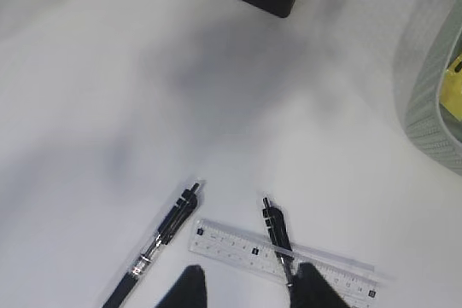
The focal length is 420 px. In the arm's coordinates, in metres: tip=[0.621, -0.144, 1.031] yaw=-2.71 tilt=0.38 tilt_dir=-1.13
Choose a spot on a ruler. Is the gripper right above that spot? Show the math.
Ruler: pixel (232, 246)
Going straight down, the gripper lands at: (243, 204)
Offset right in the image ~ -0.009 m
Offset up in the image ~ -0.037 m
Image right, in the arm's axes = (cos(yaw), sin(yaw)) = (cos(-2.71), sin(-2.71)) = (-0.908, -0.418)
Image up, in the arm's axes = (-sin(yaw), cos(yaw)) = (0.418, -0.908)
Move = offset right * image right + offset up * image up = -0.009 * (-0.908, -0.418) + (-0.037) * (0.418, -0.908) = (-0.007, 0.037) m
Goal = tip + move = (0.621, -0.144) + (-0.007, 0.037) = (0.614, -0.107) m
Distance to move = sqrt((-0.007)**2 + 0.037**2) = 0.038 m
Lined up (within 0.02 m)? 0.038 >= 0.02, so no
